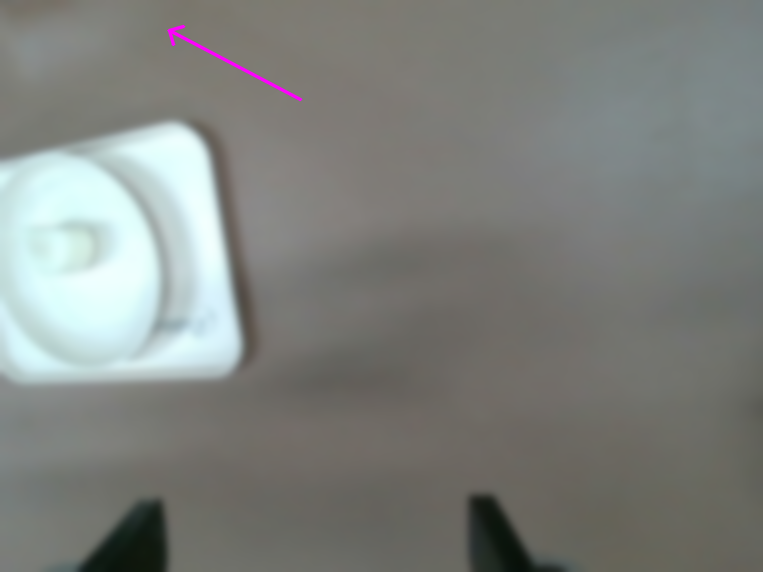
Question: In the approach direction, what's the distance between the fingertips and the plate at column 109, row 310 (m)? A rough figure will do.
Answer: 0.33 meters more.

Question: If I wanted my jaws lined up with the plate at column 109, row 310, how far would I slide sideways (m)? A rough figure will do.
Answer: Approximately 0.22 meters left.

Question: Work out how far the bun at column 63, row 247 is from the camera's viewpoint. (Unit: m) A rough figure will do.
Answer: It's about 0.45 meters away.

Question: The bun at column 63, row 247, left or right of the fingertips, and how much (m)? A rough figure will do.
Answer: Something like 0.24 meters left.

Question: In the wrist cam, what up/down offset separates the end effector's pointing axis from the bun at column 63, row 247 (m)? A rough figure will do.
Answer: Looks like 0.09 meters up.

